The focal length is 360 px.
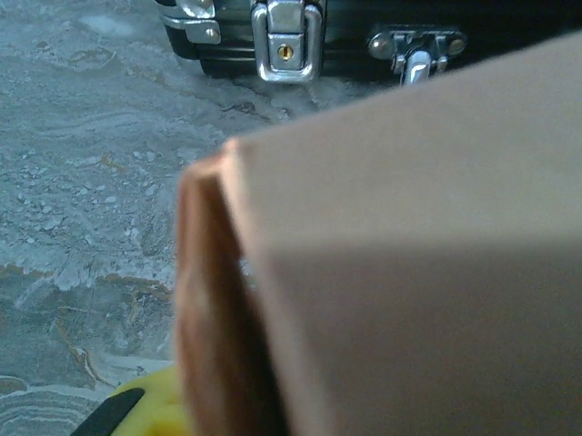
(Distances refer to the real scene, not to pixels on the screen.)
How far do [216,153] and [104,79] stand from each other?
7.5 centimetres

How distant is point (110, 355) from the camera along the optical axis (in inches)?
4.43

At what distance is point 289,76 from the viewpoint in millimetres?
146

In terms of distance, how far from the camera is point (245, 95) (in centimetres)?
16.3

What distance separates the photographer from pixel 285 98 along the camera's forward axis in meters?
0.162

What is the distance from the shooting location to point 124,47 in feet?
0.592

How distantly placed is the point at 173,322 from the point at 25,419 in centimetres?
4.9

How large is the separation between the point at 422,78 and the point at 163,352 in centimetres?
13.1

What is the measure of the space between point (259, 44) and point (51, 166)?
9.9cm

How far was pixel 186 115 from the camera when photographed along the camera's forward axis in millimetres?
158

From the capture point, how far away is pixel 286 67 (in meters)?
0.142

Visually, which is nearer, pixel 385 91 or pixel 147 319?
pixel 147 319

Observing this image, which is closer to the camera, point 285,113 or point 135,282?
point 135,282

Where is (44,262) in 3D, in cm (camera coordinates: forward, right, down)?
(12.7, -9.1, 1.6)

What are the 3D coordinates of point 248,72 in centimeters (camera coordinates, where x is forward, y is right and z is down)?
(15.6, -2.1, -6.4)

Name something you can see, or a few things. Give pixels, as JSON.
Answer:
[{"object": "box", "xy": [409, 273]}]

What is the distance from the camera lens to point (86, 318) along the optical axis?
0.387ft

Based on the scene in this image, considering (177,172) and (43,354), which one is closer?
(43,354)
